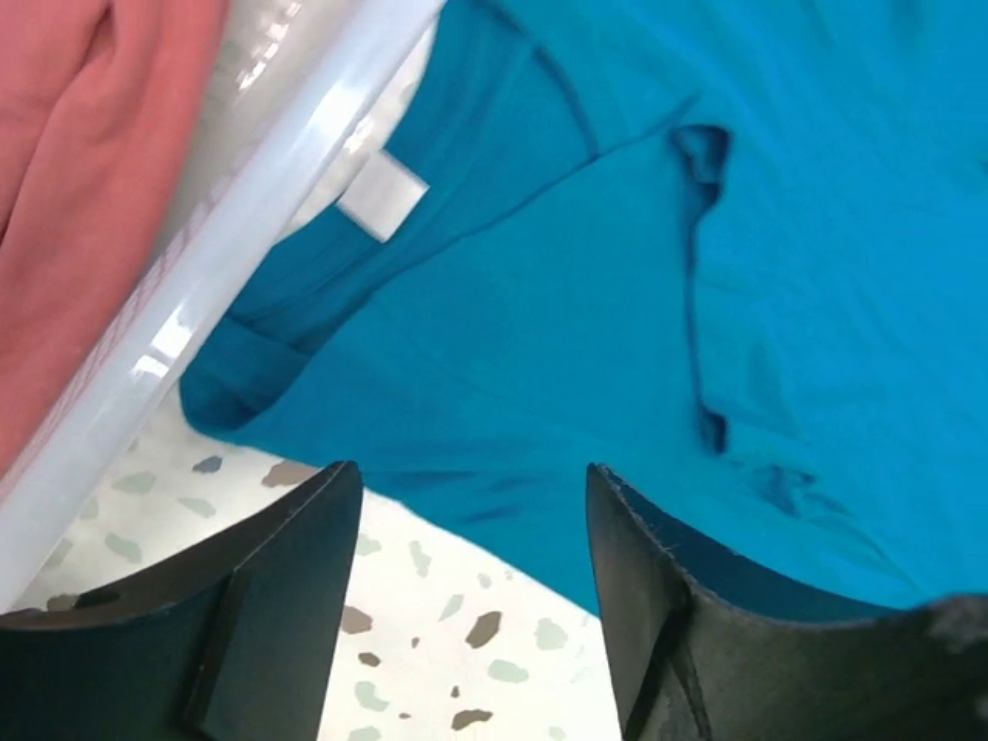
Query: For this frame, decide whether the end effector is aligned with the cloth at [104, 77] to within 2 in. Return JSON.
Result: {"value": false}
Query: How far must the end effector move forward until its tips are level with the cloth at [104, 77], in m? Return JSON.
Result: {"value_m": 0.094}
